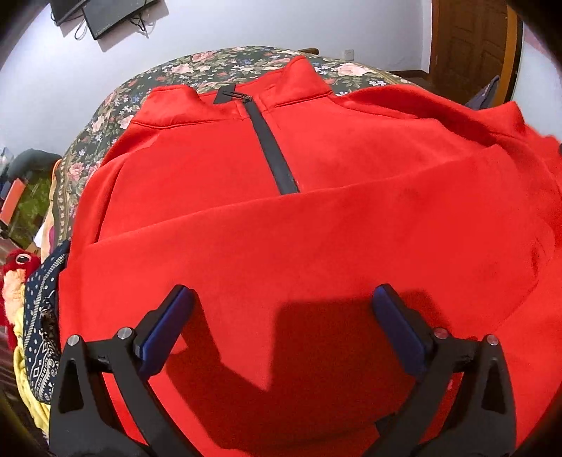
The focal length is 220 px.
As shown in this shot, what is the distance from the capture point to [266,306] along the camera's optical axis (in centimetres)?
9.7

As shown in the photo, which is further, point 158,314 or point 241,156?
point 241,156

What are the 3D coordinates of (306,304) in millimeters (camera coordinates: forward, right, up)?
(95, 12, -36)

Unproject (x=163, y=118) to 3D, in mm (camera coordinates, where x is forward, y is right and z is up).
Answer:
(164, -112, 102)

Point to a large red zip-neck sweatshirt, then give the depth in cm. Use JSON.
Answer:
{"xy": [316, 229], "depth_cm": 11.1}

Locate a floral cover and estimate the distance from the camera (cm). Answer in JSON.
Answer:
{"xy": [211, 67], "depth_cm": 37.1}

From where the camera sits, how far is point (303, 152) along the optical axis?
13.6 cm

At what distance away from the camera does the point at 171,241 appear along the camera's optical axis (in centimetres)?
11.5

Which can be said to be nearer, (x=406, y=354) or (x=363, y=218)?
(x=406, y=354)

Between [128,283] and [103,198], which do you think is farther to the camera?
[103,198]

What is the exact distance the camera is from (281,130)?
14.7 centimetres

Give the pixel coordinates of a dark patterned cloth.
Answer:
[42, 338]

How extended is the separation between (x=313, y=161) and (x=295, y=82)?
109 millimetres

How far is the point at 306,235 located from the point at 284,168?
0.157 ft

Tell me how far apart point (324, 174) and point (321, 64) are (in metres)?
0.285

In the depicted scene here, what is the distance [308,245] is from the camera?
10.8cm

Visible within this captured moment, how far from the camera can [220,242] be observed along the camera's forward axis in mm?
112

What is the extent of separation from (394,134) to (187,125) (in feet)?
0.552

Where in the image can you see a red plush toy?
(18, 264)

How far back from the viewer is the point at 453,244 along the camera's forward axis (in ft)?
0.315

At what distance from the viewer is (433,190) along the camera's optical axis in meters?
0.111
